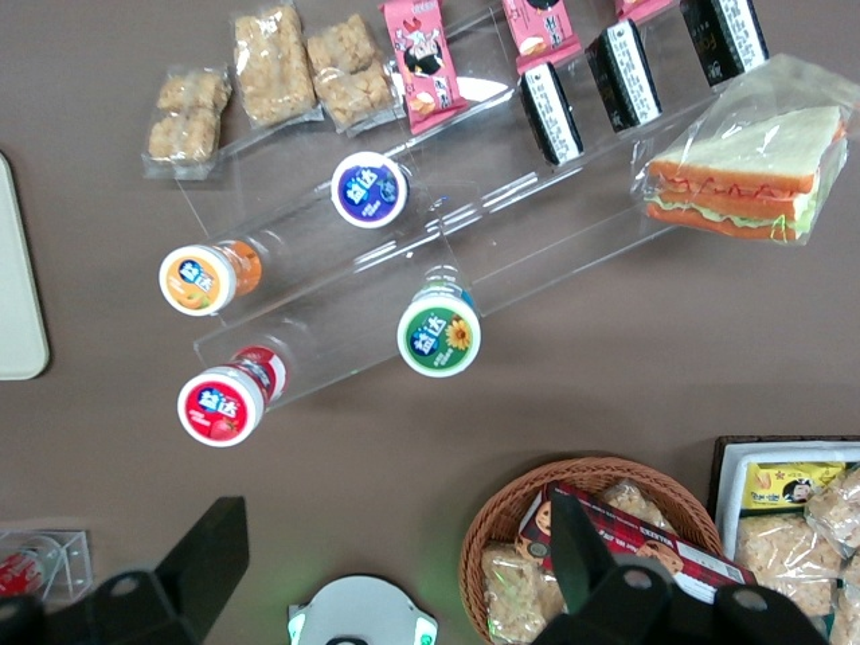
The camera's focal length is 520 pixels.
Query: Up or down in the image to point at the small green-lidded gum bottle located at 441,335?
Result: Up
Query: From this vantage point, how far off is the small green-lidded gum bottle located at 441,335 in inches?
Result: 13.4 inches
Query: Which way is the small green-lidded gum bottle located at 441,335 from the fingertips, left or right, and how far in inches?
Result: 0.5 inches to the right
